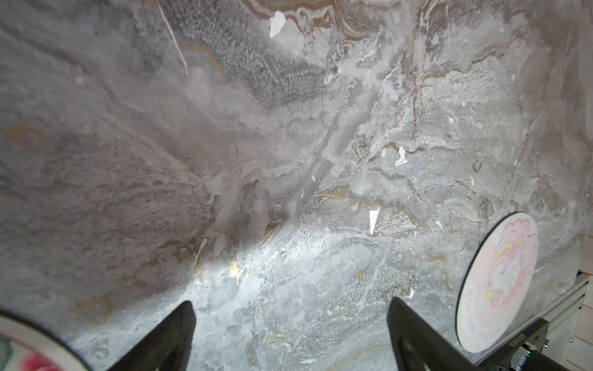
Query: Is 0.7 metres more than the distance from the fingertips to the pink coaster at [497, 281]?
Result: Yes
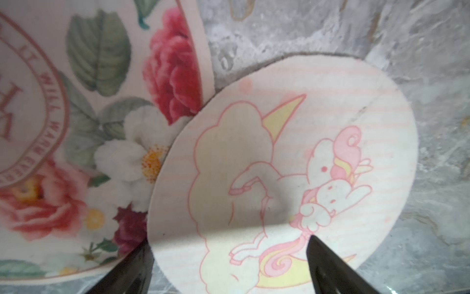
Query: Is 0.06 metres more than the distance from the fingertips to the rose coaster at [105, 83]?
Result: No
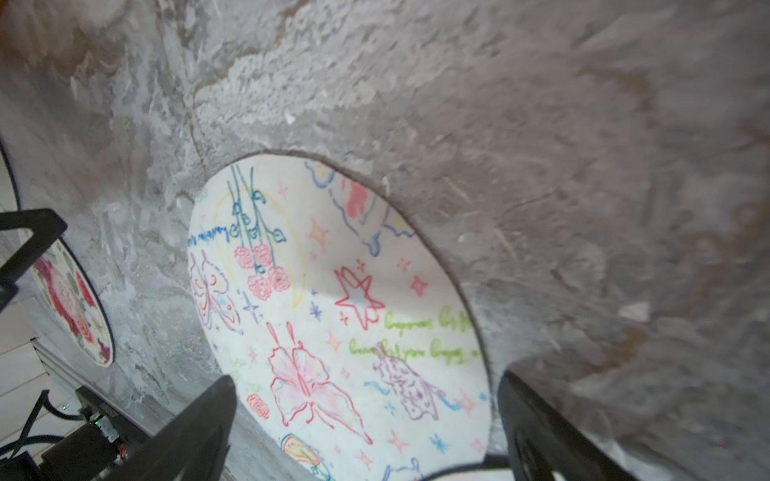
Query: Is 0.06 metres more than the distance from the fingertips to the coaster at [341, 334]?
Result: Yes
